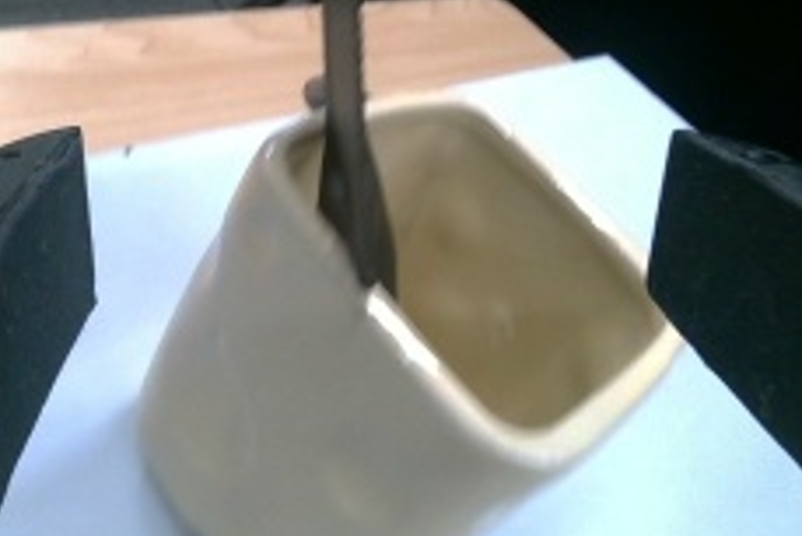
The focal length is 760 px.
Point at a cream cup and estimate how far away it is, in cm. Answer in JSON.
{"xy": [393, 390], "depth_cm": 13.2}
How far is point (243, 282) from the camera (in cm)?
15.7
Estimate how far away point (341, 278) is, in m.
0.137
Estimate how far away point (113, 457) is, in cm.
21.5
